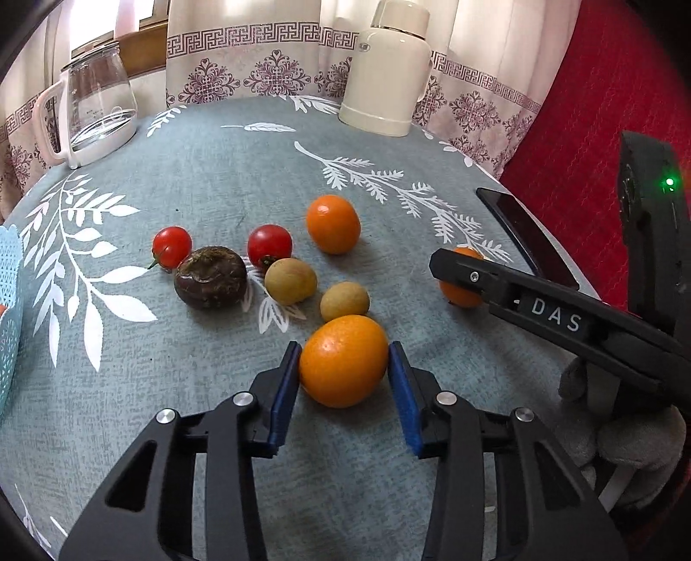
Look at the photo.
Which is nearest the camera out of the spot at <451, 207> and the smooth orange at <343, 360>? smooth orange at <343, 360>
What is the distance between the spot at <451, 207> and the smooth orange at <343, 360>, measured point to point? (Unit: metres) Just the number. 0.223
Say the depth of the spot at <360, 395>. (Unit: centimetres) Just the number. 10.3
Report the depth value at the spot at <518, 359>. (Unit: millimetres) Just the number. 148
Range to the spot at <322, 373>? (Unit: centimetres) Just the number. 9.9
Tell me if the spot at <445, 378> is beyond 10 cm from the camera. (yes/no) yes
